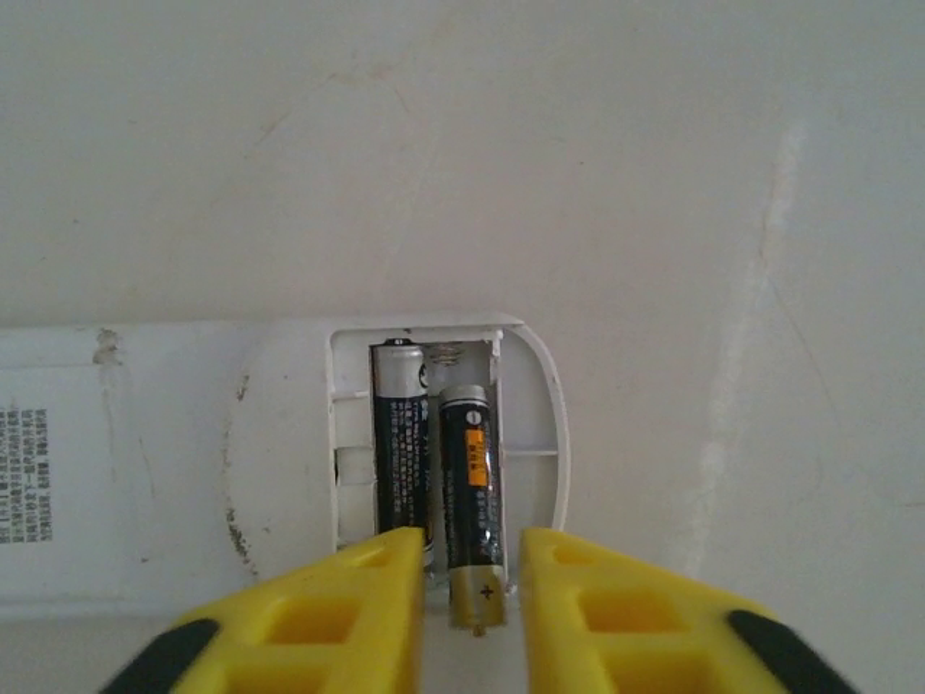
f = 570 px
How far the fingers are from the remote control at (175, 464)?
~0.054 meters
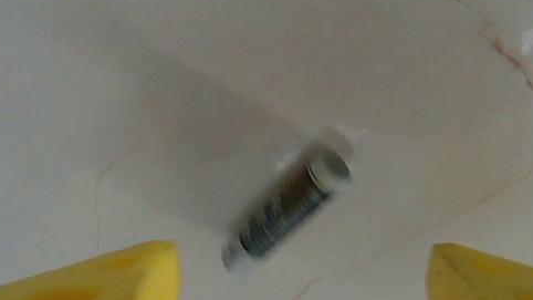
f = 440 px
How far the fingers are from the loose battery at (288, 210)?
~0.015 meters
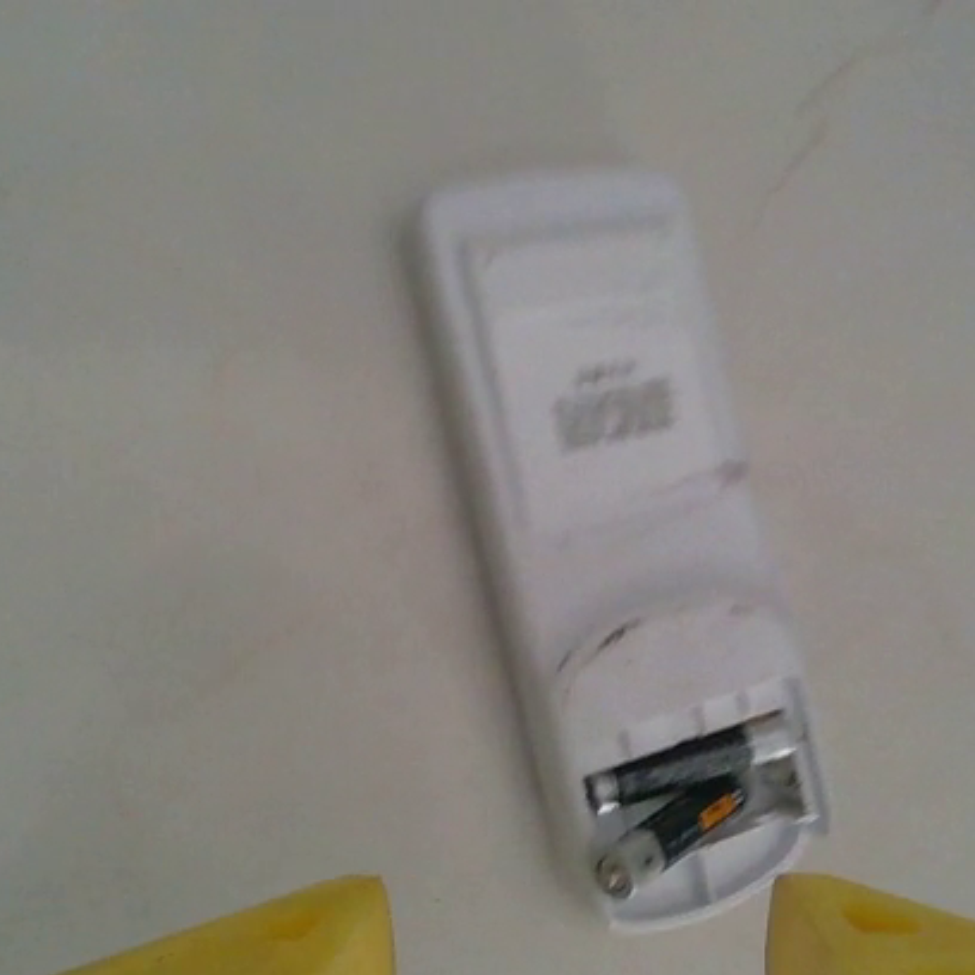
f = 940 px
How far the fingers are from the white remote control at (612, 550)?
~0.091 meters
